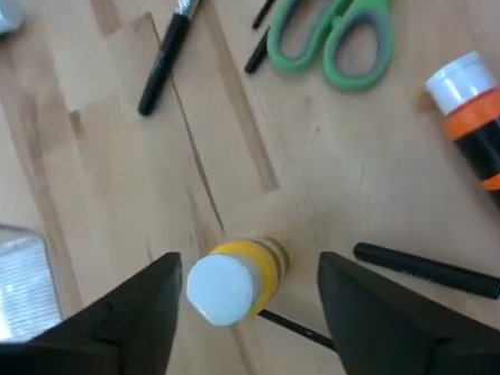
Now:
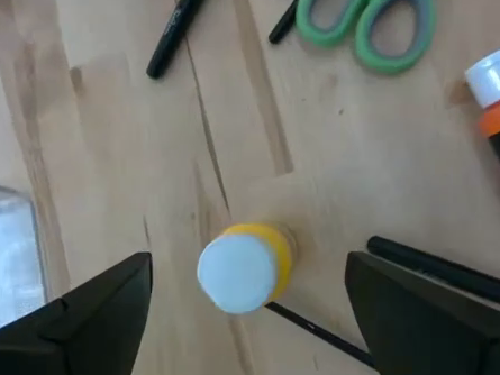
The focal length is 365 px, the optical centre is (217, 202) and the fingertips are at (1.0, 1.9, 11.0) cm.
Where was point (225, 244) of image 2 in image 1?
[208, 264]
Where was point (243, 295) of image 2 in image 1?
[228, 309]
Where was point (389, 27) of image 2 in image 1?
[353, 49]
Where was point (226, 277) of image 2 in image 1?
[212, 294]
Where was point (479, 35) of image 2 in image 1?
[436, 48]
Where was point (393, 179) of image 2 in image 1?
[373, 187]
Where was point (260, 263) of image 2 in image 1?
[240, 279]
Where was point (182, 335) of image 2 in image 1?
[190, 349]
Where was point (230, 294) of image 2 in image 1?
[217, 309]
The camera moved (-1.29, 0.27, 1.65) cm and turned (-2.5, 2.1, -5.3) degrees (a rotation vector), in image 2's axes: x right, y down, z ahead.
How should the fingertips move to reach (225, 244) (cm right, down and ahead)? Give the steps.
Same point in image 1: (208, 264)
Lens distortion: small
Corrected for the turn = (208, 264) rotated by (2.5, -2.1, 5.3) degrees = (190, 246)
Shift in x = 190 - 225 = -35 px
Pixels from centre = 190 - 217 = -27 px
Depth = (focal length * move right - pixels from centre * move ahead) / shift = (365 * (-1.29) - (-27) * 1.65) / (-35) = (-470.85 - (-44.55)) / (-35) = -426.3 / (-35) = 12.2 cm
Right of the camera = (x - centre x) * depth / focal length = (225 - 217) * 12.2 / 365 = 0.3 cm
Down from the camera = (y - centre y) * depth / focal length = (244 - 202) * 12.2 / 365 = 1.4 cm
From the fingertips = (right, down, depth) - fingertips = (0.3, 1.4, 12.2) - (1.0, 1.9, 11.0) = (-0.7, -0.5, 1.2) cm
Between the fingers? maybe
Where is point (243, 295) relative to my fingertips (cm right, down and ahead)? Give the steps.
Same point in image 1: (228, 309)
Lens distortion: small
Corrected for the turn = (228, 309) rotated by (2.5, -2.1, 5.3) degrees = (206, 292)
Shift in x = 206 - 243 = -37 px
Pixels from centre = 206 - 217 = -11 px
Depth = (focal length * move right - pixels from centre * move ahead) / shift = (365 * (-1.29) - (-11) * 1.65) / (-37) = (-470.85 - (-18.15)) / (-37) = -452.7 / (-37) = 12.2 cm
Right of the camera = (x - centre x) * depth / focal length = (243 - 217) * 12.2 / 365 = 0.9 cm
Down from the camera = (y - centre y) * depth / focal length = (295 - 202) * 12.2 / 365 = 3.1 cm
From the fingertips = (right, down, depth) - fingertips = (0.9, 3.1, 12.2) - (1.0, 1.9, 11.0) = (-0.1, 1.2, 1.2) cm
Between the fingers? maybe
